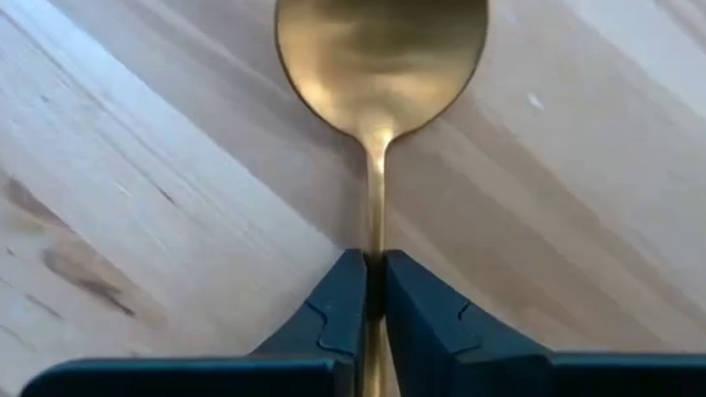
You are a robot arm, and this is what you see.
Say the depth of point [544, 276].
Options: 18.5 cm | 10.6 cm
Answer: 10.6 cm
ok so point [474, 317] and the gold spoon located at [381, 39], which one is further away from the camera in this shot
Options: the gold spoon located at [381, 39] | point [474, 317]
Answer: the gold spoon located at [381, 39]
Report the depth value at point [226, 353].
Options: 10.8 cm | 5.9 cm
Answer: 10.8 cm
